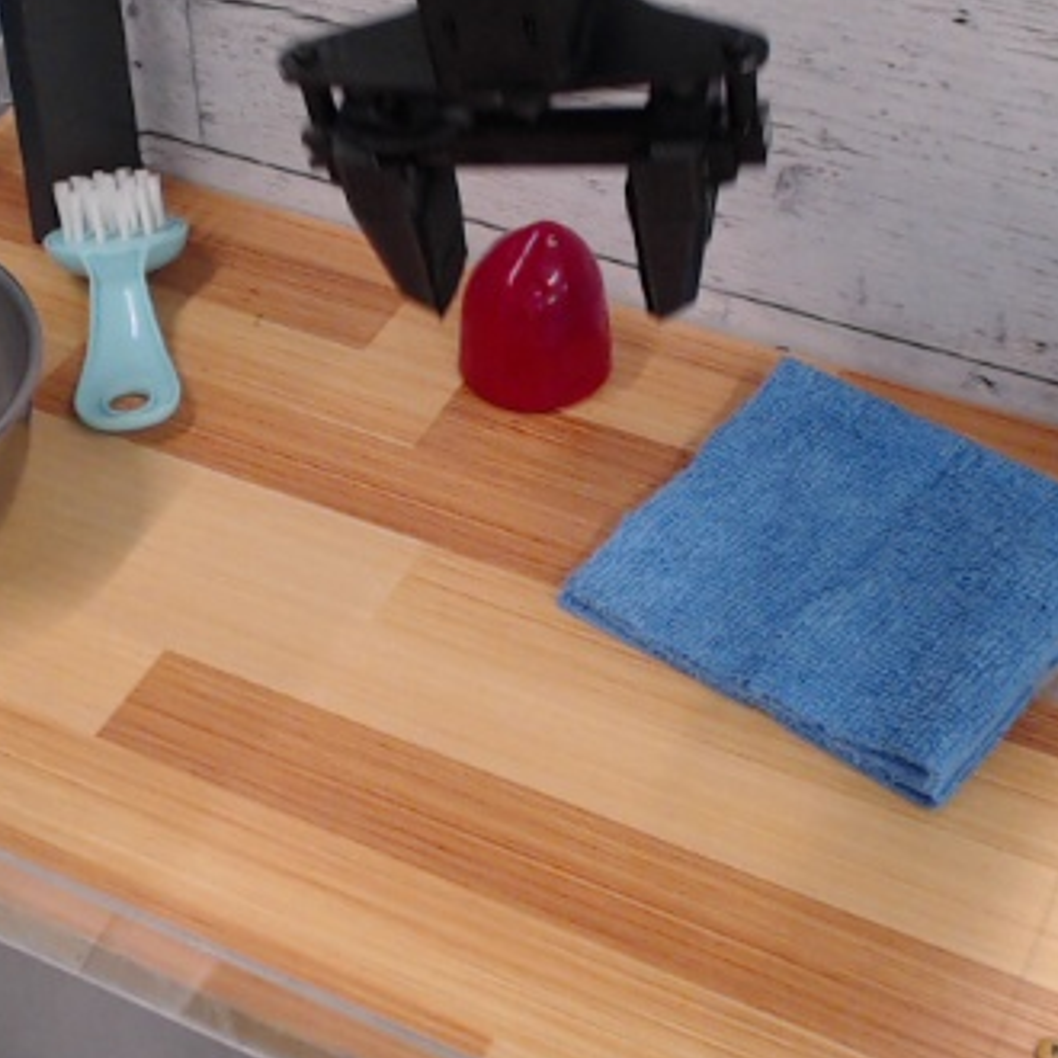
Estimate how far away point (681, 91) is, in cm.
40.1
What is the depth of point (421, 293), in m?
0.451
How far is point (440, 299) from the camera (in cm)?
45.3
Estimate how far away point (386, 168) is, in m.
0.418
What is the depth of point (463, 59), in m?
0.392
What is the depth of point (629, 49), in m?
0.395
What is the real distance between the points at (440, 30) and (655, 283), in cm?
7.8
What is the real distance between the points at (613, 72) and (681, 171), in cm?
2.5
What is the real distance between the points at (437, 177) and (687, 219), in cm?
6.4
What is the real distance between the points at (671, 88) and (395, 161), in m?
0.062
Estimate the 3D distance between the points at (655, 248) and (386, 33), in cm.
7.3
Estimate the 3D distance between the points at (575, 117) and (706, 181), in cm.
3.2
